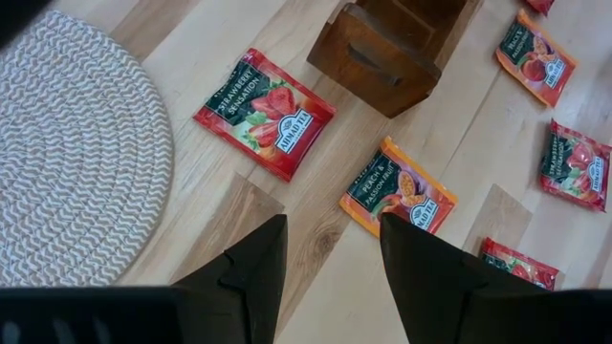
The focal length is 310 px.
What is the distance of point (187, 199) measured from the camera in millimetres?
195

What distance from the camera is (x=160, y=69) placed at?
0.201 metres

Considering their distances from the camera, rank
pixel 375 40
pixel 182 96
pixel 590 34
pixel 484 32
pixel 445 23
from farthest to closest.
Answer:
1. pixel 590 34
2. pixel 484 32
3. pixel 445 23
4. pixel 182 96
5. pixel 375 40

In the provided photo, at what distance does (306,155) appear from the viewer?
8.57 inches

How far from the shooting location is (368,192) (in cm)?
22.2

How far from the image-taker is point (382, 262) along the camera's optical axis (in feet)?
0.726

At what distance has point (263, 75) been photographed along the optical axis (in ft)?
0.705

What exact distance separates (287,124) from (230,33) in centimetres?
7.6

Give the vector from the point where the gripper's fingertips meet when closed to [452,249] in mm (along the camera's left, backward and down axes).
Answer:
(-26, 33, -1)

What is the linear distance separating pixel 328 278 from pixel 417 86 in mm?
137

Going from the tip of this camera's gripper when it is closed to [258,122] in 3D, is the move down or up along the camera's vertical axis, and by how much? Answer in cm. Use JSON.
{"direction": "up", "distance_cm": 5.4}

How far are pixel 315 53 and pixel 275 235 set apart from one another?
16.4 cm

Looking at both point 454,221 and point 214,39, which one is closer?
point 214,39

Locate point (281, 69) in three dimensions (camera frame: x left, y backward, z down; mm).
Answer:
(19, -222, -76)

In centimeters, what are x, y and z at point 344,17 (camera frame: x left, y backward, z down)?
(-2.0, -17.0, -8.7)

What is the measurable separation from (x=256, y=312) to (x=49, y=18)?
22.0 cm

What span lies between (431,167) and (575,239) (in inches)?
5.98

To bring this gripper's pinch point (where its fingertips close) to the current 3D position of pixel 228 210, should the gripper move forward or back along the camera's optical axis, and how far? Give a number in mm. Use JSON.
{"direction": "forward", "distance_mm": 91}

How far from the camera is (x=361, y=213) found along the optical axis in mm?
219

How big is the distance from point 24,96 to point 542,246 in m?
0.382

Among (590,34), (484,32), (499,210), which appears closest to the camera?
(499,210)

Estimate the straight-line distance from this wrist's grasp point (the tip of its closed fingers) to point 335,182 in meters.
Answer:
0.112

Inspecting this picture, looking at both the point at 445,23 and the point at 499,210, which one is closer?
the point at 445,23

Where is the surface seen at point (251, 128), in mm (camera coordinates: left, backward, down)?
(37, -207, -31)

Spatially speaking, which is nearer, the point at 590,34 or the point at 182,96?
the point at 182,96

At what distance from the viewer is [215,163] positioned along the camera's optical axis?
0.663ft

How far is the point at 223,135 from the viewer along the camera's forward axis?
203 mm
